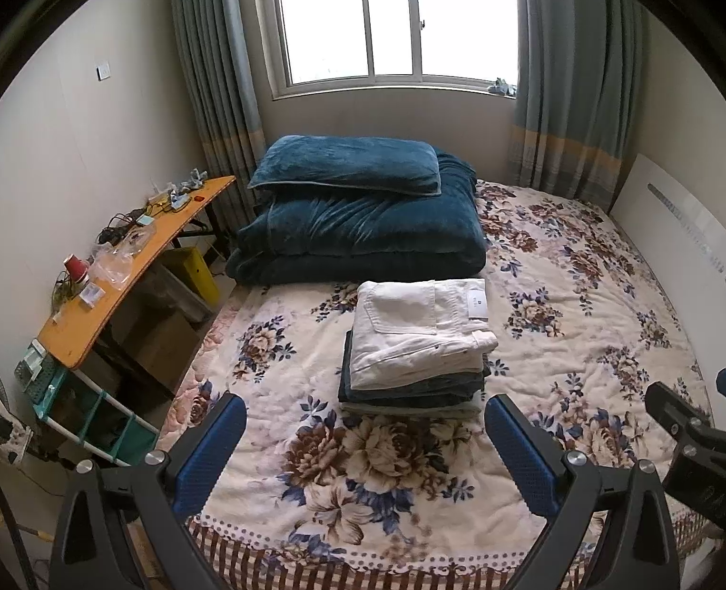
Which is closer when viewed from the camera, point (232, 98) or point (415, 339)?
point (415, 339)

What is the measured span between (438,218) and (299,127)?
1270mm

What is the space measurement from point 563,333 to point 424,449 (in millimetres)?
571

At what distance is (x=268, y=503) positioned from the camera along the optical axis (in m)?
0.485

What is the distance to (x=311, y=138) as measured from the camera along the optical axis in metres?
1.101

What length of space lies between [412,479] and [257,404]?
0.419m

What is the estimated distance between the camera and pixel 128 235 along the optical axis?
984 mm

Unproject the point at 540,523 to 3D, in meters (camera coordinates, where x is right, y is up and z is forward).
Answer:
(0.380, -0.480, 0.384)

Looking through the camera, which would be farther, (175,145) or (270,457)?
(175,145)

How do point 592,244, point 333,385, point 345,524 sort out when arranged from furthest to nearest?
point 592,244 → point 333,385 → point 345,524

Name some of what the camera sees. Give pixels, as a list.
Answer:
- red cup [76,269]

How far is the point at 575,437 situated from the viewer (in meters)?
0.517

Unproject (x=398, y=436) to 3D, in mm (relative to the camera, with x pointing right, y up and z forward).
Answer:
(80, -311, 585)

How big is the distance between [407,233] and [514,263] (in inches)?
17.37

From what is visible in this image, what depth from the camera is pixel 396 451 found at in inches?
22.14

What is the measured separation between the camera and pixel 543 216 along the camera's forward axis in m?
1.168

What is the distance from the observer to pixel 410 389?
1.799 feet

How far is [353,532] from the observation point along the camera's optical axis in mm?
441
